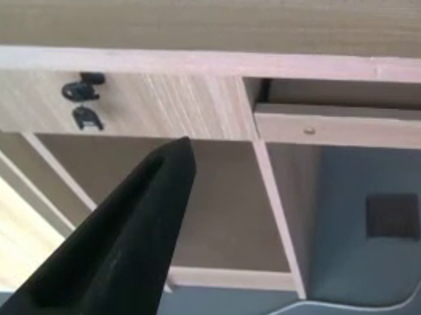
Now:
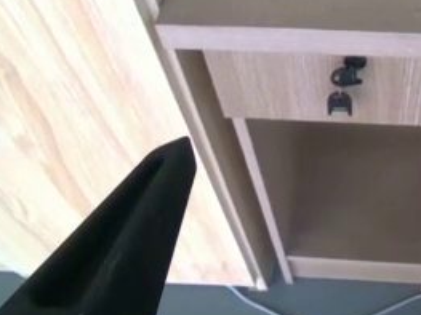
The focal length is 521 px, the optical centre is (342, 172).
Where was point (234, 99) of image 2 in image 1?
[1, 114]
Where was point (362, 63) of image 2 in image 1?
[100, 78]
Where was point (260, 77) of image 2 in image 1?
[10, 92]
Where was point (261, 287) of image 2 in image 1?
hidden
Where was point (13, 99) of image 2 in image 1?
out of view
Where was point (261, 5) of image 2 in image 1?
out of view
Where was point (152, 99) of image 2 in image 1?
out of view
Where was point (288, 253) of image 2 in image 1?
hidden
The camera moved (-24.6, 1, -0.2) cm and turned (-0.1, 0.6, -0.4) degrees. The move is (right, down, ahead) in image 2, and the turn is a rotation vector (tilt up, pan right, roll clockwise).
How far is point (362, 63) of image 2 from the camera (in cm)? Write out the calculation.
In image 1: (100, 78)
Lens distortion: small
Corrected for the turn = (100, 78) rotated by (0.1, -0.6, 0.4) degrees = (94, 75)
Disparity in x = 94 - 362 = -268 px
Pixels from centre = 94 - 342 = -248 px
Depth = (focal length * move right - pixels from centre * move ahead) / disparity = (521 * (-24.6) - (-248) * (-0.2)) / (-268) = (-12816.6 - 49.6) / (-268) = -12866.2 / (-268) = 48.0 cm
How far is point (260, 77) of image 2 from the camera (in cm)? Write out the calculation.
In image 1: (10, 92)
Lens distortion: small
Corrected for the turn = (10, 92) rotated by (0.1, -0.6, 0.4) degrees = (3, 88)
Disparity in x = 3 - 260 = -257 px
Pixels from centre = 3 - 342 = -339 px
Depth = (focal length * move right - pixels from centre * move ahead) / disparity = (521 * (-24.6) - (-339) * (-0.2)) / (-257) = (-12816.6 - 67.8) / (-257) = -12884.4 / (-257) = 50.1 cm
